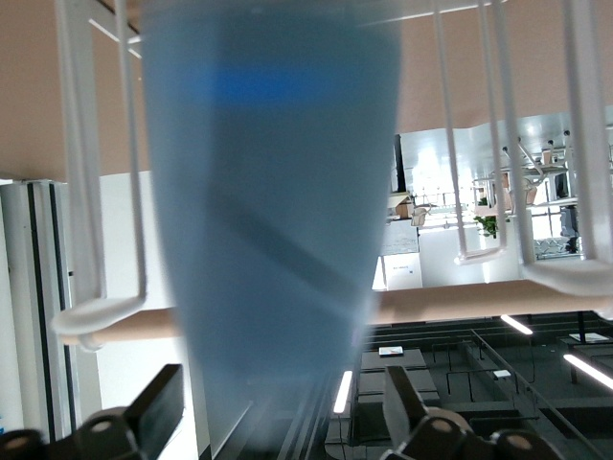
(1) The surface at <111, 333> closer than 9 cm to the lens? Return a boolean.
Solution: False
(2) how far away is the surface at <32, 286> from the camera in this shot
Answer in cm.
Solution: It's roughly 57.2 cm from the lens.
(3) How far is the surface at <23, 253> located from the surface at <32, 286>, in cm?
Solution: 5.2 cm or so.
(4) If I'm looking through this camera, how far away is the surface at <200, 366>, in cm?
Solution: Roughly 15.3 cm.
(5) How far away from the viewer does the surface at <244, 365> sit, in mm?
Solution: Its depth is about 152 mm.
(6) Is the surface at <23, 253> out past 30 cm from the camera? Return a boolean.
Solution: True
